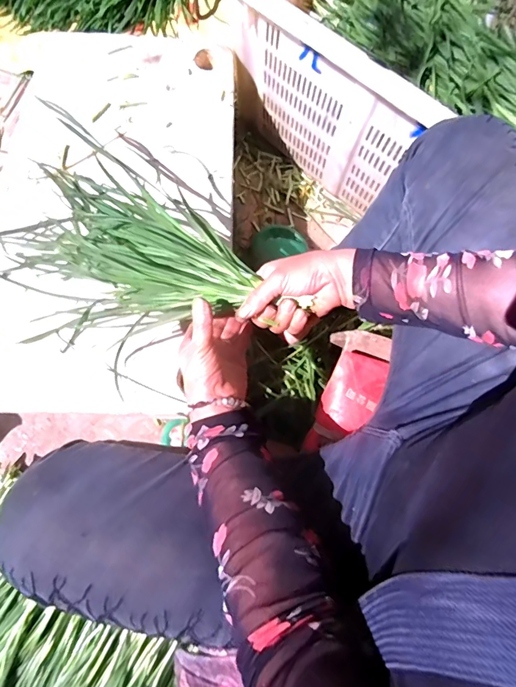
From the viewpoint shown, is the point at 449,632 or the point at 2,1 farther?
the point at 2,1

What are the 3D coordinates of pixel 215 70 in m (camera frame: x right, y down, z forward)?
(-0.077, -0.489, 0.672)

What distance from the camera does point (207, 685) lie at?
0.413 metres

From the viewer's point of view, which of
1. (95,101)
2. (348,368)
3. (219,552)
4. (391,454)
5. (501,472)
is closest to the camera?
(501,472)

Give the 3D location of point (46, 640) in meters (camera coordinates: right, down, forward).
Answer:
(-0.267, 0.366, 0.533)

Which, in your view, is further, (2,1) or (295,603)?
(2,1)

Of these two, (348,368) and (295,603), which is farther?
(348,368)

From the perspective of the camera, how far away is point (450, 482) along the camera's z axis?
253 millimetres

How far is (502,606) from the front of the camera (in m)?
0.181

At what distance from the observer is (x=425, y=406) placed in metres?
0.425

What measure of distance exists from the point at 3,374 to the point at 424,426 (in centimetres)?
50.6

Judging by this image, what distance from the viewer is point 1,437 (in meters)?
0.731

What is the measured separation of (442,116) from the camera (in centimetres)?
51.5

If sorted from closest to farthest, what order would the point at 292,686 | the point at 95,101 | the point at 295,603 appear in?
the point at 292,686 → the point at 295,603 → the point at 95,101

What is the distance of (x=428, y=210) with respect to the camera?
455 millimetres

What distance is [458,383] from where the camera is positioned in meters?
0.430

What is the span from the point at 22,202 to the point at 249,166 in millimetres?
480

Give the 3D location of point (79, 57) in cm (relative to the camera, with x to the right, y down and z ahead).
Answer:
(-30.4, -48.8, 61.9)

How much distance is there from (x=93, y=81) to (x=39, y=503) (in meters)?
0.637

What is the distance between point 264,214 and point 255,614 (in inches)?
28.18

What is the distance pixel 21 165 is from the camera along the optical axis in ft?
1.914

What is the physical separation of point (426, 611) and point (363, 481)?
0.198m

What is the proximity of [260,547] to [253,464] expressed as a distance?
69 mm
